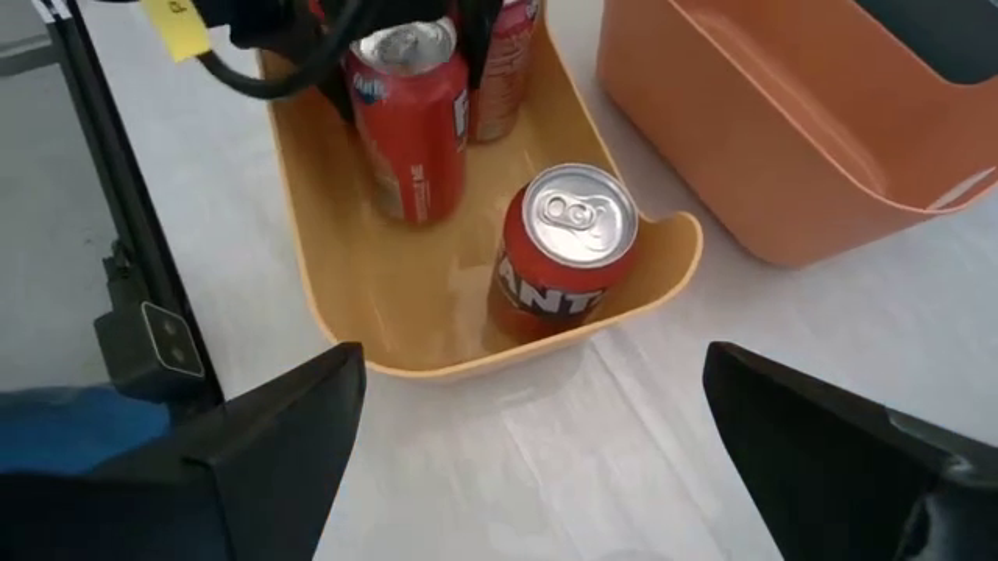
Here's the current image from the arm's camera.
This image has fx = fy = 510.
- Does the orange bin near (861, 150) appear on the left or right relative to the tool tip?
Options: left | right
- right
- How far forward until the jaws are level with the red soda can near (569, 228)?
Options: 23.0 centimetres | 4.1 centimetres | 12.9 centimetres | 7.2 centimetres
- 12.9 centimetres
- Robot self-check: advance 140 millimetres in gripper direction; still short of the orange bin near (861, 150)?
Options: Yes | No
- Yes
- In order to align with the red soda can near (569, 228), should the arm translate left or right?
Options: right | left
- right
